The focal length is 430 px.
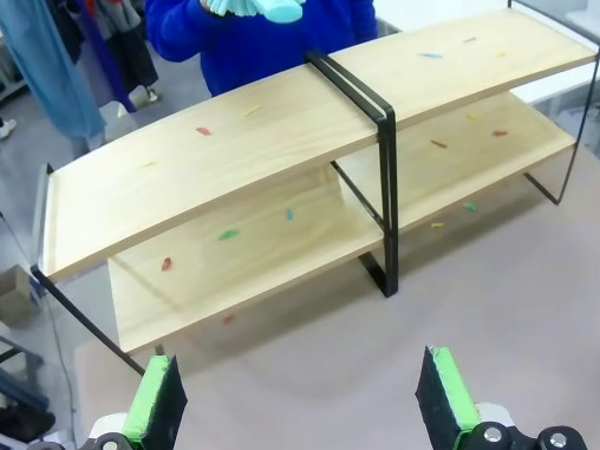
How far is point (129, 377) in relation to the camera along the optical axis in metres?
0.678

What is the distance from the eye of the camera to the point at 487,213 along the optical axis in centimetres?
78.0

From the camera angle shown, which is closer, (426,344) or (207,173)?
(207,173)

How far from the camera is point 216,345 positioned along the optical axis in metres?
0.696

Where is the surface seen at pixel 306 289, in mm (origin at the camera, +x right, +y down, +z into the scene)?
(11, 113, 740)

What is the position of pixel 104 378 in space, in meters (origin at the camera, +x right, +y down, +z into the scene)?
(-0.353, 0.273, 0.683)

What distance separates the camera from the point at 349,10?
945 mm

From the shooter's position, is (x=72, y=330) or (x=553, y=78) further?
(x=72, y=330)

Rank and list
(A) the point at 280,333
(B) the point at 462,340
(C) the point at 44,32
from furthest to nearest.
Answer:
1. (C) the point at 44,32
2. (A) the point at 280,333
3. (B) the point at 462,340

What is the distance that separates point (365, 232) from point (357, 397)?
0.246 metres

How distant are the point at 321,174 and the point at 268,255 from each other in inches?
6.96

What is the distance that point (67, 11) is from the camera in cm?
220.1

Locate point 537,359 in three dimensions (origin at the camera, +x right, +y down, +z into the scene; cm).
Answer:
(37.5, 20.6, 57.8)

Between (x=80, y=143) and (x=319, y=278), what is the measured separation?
2678 millimetres

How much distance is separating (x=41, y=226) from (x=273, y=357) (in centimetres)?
40.4

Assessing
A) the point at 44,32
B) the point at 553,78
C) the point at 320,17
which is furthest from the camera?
the point at 44,32

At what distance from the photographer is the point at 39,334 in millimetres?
1838

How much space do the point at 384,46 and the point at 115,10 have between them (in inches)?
102.70

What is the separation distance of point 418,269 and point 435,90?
34.5 centimetres

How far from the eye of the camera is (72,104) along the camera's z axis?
97.69 inches

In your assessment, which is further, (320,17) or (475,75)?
(320,17)

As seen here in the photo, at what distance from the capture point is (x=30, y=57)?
2.172m

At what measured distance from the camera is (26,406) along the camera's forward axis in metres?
1.491
